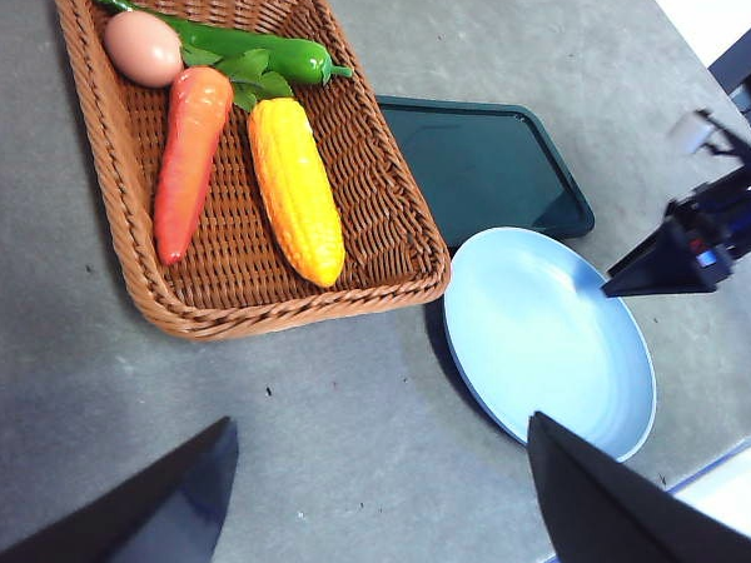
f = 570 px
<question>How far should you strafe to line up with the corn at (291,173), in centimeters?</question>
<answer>6.0 centimeters left</answer>
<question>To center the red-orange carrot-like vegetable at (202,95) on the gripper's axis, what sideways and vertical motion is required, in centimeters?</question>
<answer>11.7 centimeters left; 6.2 centimeters up</answer>
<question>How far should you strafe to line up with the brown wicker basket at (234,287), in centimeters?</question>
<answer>9.4 centimeters left</answer>
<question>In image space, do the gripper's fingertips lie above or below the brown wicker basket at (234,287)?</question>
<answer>Below</answer>
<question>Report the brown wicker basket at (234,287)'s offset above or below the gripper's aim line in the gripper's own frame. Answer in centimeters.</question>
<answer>4.9 centimeters down</answer>
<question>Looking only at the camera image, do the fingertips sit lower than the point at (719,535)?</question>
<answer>No</answer>
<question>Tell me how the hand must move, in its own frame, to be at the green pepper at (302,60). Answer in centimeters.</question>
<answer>6.1 centimeters left; 8.5 centimeters up; 34.3 centimeters forward</answer>
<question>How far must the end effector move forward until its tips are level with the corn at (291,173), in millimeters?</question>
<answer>258 millimeters</answer>
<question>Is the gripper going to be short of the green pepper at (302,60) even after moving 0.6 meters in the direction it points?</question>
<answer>No</answer>
